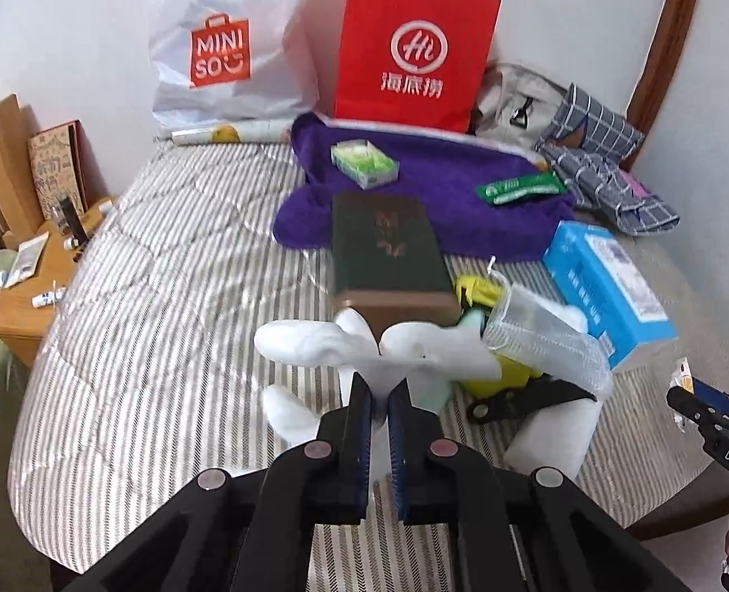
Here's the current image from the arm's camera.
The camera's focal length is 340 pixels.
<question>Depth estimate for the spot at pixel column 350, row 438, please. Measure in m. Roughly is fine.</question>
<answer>0.08 m.</answer>
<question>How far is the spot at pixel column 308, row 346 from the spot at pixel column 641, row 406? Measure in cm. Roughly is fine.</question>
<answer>32 cm.</answer>
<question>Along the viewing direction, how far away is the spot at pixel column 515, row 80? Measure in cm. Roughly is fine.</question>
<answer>45 cm.</answer>
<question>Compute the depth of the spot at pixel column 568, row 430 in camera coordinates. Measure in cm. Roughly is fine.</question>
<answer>19 cm.</answer>
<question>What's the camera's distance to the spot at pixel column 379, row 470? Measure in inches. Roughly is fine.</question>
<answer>5 in.</answer>
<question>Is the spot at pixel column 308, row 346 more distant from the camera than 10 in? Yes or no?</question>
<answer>No.</answer>
